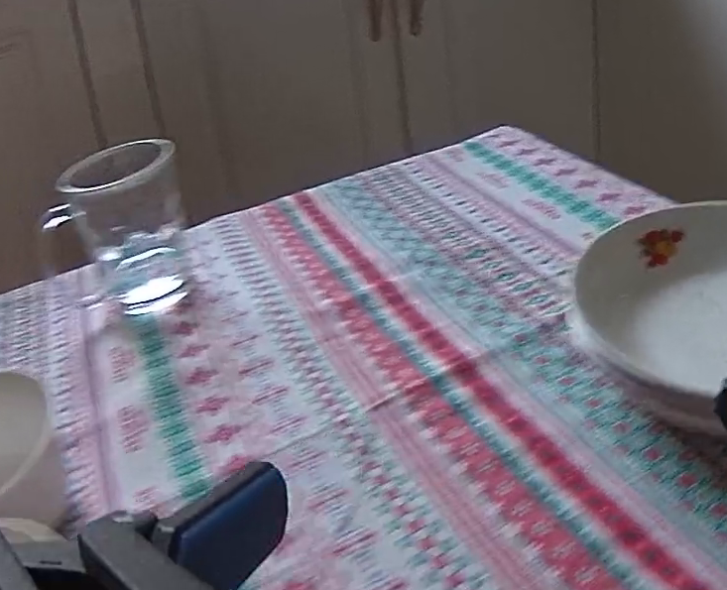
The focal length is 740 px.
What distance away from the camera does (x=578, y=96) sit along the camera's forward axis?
4.142 feet

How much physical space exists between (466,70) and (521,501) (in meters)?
0.980

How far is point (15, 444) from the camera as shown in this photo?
0.355 meters

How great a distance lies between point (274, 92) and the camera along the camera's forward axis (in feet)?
3.497

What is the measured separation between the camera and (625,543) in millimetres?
266

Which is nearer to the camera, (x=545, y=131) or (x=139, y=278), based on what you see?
(x=139, y=278)

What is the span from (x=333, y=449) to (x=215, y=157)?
2.624 ft

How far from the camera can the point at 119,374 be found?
43.6cm

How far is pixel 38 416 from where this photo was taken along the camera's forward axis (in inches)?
13.66

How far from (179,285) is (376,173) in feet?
0.702

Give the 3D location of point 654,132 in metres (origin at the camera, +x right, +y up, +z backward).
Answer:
(0.484, 0.279, -1.160)

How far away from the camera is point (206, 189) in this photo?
1.089m

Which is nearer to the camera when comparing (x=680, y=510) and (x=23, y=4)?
(x=680, y=510)

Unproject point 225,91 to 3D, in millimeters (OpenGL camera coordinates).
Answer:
(-208, 290, -1038)

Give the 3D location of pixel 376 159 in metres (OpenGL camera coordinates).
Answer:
(0.017, 0.216, -1.174)

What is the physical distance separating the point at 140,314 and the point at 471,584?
0.316 m

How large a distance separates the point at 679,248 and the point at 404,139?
82.4cm

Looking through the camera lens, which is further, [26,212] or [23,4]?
[26,212]

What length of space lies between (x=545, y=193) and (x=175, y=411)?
12.45 inches

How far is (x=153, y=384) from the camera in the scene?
0.421m

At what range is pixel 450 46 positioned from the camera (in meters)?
1.133

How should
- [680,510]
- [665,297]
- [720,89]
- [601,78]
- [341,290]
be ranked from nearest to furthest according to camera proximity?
[680,510] < [665,297] < [341,290] < [720,89] < [601,78]

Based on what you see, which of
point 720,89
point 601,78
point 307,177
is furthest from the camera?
point 601,78
